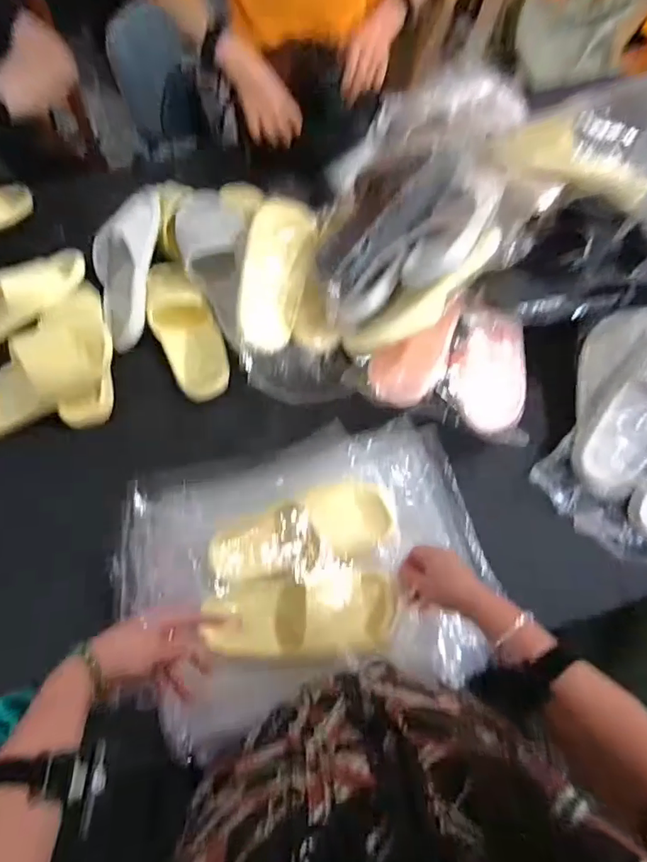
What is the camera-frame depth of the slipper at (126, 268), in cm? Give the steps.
Edges: (146, 186), (119, 353)
Actual span parallel to the image plane ≈ 27.6 cm
Span in the image = √((146 - 119)² + (353 - 186)²) = 169 px
Focal length ≈ 460 px
Depth = focal length × actual span / span in the image = 460 × 27.6 / 169 = 75.1 cm
